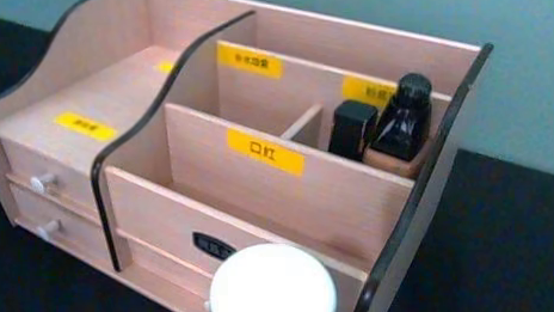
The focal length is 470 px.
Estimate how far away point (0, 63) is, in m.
0.589
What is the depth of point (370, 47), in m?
0.316
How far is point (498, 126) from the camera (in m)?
0.425
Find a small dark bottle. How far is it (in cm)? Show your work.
Pixel: (405, 122)
Endpoints: (390, 154), (428, 79)
Size in pixels = sqrt((428 - 390)^2 + (154 - 79)^2) = 84 px
Actual size ≈ 4.1 cm
Depth = focal length * actual size / size in pixels = 470 * 4.1 / 84 = 22.9 cm
